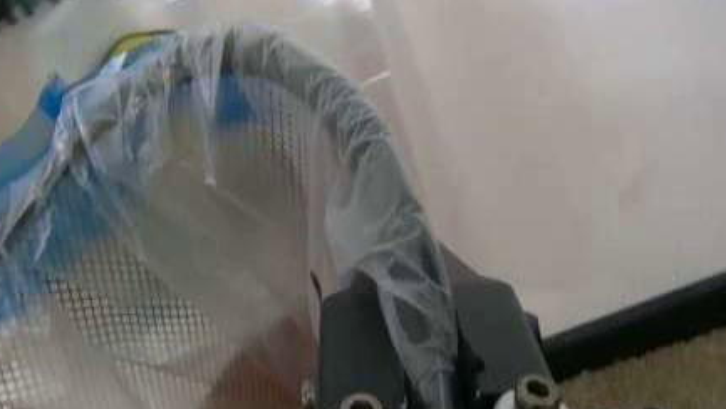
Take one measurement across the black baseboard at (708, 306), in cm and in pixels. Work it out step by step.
True span ~ 4.6 cm
Opposite edges: (699, 283), (717, 328)
Apparent span = sqrt((717 - 699)**2 + (328 - 283)**2) = 48 px
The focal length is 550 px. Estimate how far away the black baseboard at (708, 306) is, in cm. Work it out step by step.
Depth = focal length * true span / apparent span = 550 * 4.6 / 48 = 52.7 cm
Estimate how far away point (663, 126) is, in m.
0.417
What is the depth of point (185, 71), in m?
0.157
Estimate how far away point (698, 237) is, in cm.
47.4
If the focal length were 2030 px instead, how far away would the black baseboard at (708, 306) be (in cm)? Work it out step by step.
Depth = focal length * true span / apparent span = 2030 * 4.6 / 48 = 194.5 cm
